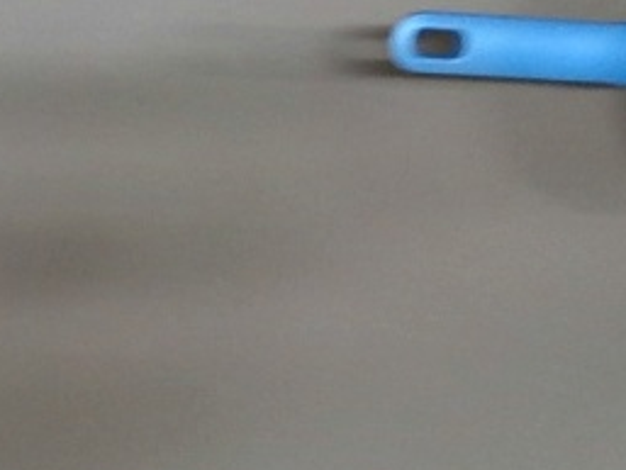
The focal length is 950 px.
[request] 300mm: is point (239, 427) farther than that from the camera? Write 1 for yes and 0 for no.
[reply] 1
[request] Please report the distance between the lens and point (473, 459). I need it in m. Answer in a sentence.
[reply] The range from the camera to point (473, 459) is 0.675m.
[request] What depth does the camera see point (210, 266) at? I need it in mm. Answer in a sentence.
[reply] Point (210, 266) sits 590mm from the camera.
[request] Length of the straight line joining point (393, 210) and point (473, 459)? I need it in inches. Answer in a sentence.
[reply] From point (393, 210) to point (473, 459) it is 7.6in.
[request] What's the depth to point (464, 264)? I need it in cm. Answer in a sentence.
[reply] Point (464, 264) sits 62.3cm from the camera.
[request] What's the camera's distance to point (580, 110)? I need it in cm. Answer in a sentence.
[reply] Point (580, 110) is at a depth of 60.1cm.
